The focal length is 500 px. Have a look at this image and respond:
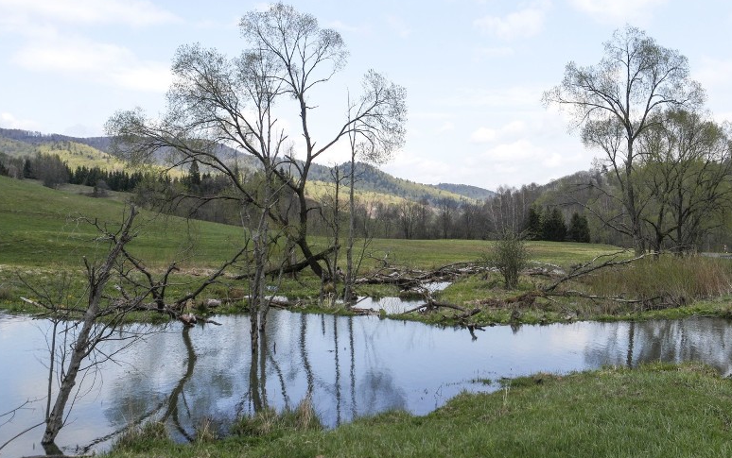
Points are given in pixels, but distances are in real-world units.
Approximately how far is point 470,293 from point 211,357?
14.6m

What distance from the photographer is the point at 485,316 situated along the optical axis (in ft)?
63.1

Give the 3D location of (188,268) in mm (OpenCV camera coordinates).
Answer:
(-10857, 2426, 30460)

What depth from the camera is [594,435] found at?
6.61m

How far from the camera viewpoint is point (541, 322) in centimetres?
1901

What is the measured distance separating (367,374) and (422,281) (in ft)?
58.7

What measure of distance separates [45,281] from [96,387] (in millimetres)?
14569

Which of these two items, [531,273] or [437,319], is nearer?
[437,319]

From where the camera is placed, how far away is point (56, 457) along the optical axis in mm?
6676

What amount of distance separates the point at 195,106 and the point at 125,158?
4.25 m

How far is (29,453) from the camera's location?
298 inches

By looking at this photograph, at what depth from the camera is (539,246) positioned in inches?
2669

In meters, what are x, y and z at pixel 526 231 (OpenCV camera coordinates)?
(8.19, 0.14, 25.69)

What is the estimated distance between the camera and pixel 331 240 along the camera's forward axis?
96.2 ft

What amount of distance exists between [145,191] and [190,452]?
17066 mm

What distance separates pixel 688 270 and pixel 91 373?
81.1ft

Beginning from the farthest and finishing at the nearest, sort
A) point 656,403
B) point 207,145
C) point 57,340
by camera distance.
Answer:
1. point 207,145
2. point 57,340
3. point 656,403

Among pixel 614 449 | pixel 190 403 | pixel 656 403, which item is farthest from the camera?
pixel 190 403

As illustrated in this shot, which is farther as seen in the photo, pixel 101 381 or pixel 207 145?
pixel 207 145

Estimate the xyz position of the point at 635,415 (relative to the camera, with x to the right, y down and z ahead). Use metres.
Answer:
(3.91, 2.71, 7.34)

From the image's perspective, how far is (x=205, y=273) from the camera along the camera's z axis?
28998 mm

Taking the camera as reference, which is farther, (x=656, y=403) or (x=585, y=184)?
(x=585, y=184)

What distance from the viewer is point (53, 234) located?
4097 centimetres
